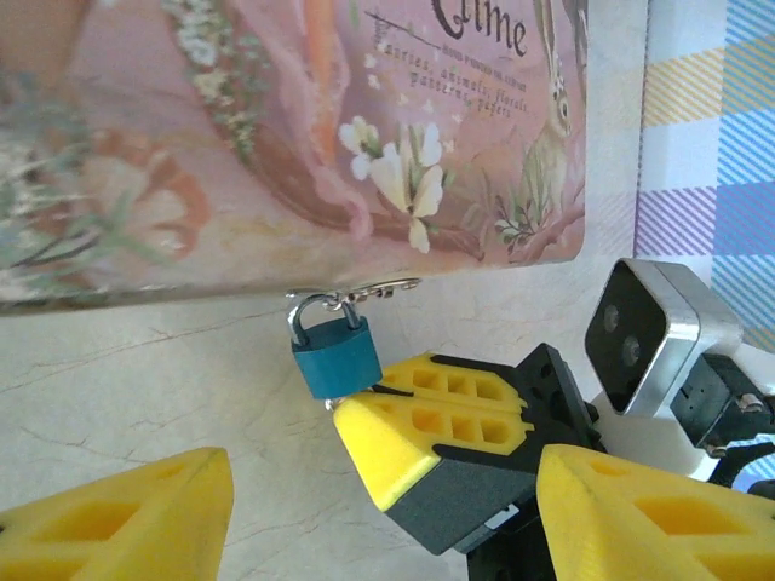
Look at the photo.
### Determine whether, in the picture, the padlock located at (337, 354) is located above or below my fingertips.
above

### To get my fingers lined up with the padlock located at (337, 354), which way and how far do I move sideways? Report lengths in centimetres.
1.4cm left

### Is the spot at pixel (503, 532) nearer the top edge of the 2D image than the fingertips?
no

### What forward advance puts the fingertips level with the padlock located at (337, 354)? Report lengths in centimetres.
5.3cm

